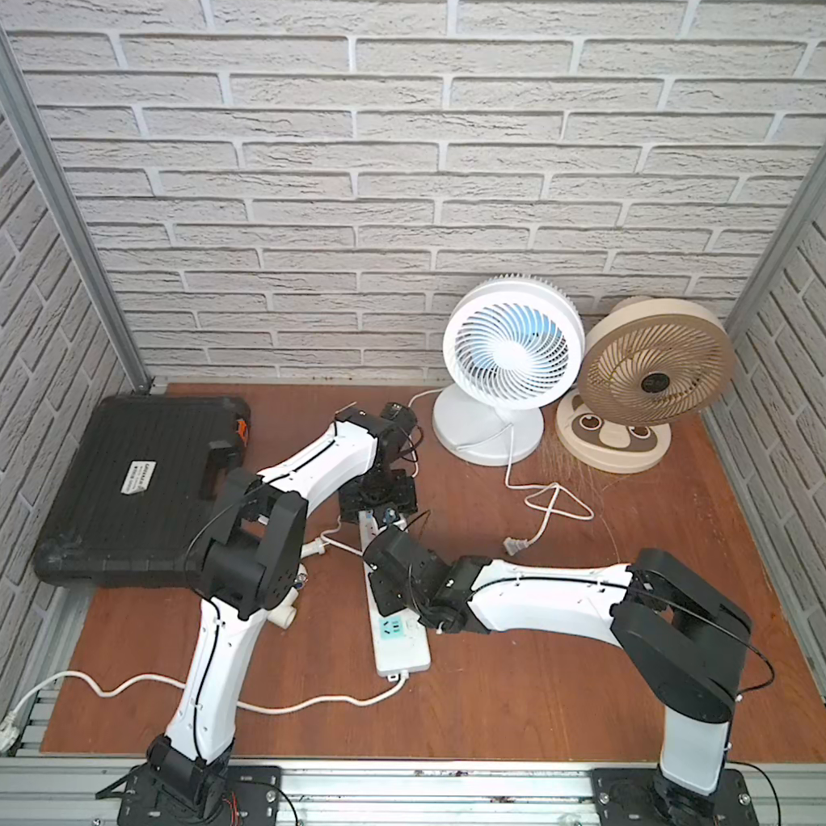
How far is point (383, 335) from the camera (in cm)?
117.6
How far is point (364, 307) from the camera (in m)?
1.12
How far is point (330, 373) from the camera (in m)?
1.25
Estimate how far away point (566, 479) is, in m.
1.08
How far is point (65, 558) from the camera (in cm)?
89.1
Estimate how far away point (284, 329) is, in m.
1.17
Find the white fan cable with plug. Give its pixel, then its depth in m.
(549, 499), 0.928 m
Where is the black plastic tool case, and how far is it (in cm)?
(146, 479), 98.1 cm
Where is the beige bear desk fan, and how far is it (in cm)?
(648, 364), 91.9 cm
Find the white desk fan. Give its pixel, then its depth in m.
(512, 346), 0.905 m
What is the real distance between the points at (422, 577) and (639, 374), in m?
0.51
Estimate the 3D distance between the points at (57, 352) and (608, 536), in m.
0.98
